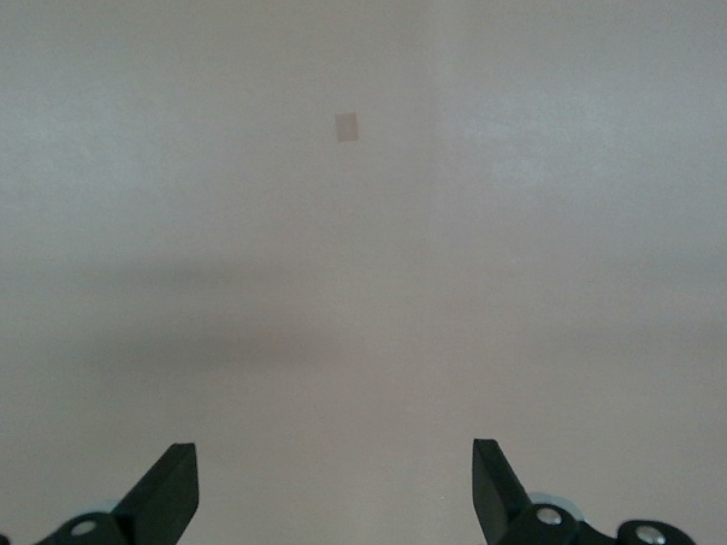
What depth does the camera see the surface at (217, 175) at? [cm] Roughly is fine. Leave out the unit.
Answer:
53
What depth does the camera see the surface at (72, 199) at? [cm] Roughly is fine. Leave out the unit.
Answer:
53
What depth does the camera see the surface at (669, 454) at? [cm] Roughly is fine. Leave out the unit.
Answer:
58
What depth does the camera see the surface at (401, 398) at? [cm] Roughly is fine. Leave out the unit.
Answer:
57
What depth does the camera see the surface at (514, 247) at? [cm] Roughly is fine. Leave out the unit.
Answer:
54
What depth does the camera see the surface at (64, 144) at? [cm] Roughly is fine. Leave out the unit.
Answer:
52
